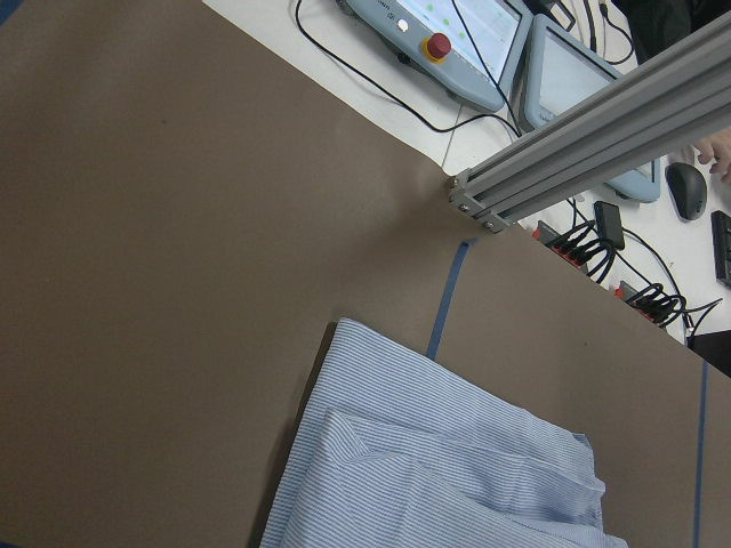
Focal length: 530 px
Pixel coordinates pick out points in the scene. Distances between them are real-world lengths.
distance from the spot at pixel (658, 426) to the spot at pixel (584, 330) is roughly 5.8 inches
The spot at pixel (536, 186) appears at a camera distance of 17.9 inches.
Of the two, the spot at pixel (223, 53) and the spot at pixel (151, 295), the farther is the spot at pixel (223, 53).
From the lens, the spot at pixel (658, 426) is about 23.7 inches away.
Relative to the camera, the spot at pixel (81, 170) sits at a depth of 13.9 inches.
Looking at the spot at pixel (729, 422) and the spot at pixel (584, 330), what sits nearer the lens is the spot at pixel (584, 330).
